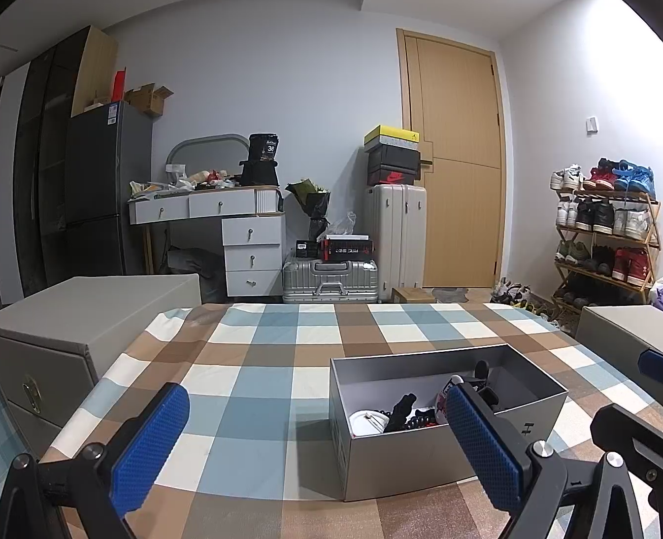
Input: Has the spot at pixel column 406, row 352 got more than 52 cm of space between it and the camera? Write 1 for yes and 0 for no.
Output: 0
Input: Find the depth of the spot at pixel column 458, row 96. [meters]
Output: 1.996 m or so.
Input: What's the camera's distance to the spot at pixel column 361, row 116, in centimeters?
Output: The camera is 199.3 cm from the spot at pixel column 361, row 116.
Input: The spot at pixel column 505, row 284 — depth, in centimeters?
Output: About 201.4 cm.
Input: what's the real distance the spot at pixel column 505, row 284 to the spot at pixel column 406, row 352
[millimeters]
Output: Straight line: 2025 mm.
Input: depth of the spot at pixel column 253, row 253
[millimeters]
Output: Close to 1686 mm.
